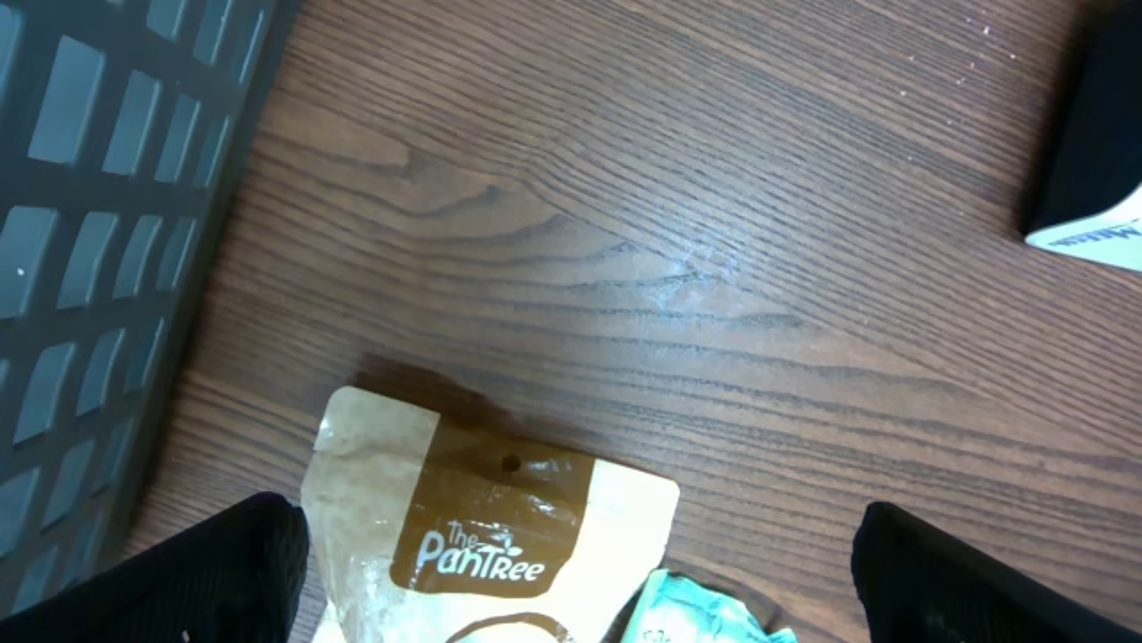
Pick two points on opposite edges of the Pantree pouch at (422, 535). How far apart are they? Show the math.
Actual size: about 14.3 cm
Endpoints: (302, 501), (631, 596)
Size in the image = sqrt((631 - 302)^2 + (596 - 501)^2) = 342 px
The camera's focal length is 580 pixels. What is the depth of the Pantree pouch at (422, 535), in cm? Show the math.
Depth = focal length * actual size / size in the image = 580 * 14.3 / 342 = 24.3 cm
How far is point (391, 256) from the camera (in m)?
0.246
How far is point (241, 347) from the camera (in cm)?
24.6
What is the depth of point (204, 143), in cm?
18.2
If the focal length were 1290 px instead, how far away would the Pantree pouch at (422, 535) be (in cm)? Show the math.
Depth = focal length * actual size / size in the image = 1290 * 14.3 / 342 = 53.9 cm
